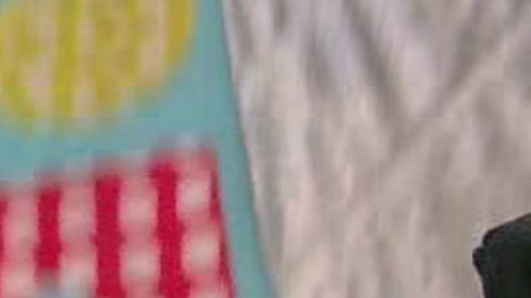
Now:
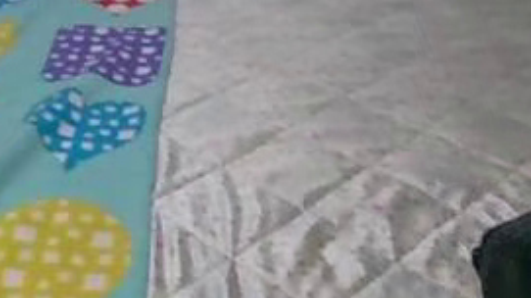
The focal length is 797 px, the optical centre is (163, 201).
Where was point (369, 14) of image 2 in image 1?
out of view
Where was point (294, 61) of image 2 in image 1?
out of view
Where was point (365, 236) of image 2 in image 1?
out of view
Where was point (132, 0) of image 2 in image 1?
out of view
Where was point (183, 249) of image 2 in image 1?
out of view
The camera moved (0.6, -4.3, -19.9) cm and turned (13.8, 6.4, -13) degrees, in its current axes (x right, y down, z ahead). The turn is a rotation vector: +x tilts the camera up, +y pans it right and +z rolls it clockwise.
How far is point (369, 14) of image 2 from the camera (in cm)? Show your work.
Match in image 1: out of view, so can't triangulate
Estimated depth ≈ 104.5 cm
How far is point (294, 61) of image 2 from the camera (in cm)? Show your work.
Match in image 1: out of view, so can't triangulate
Estimated depth ≈ 93.8 cm
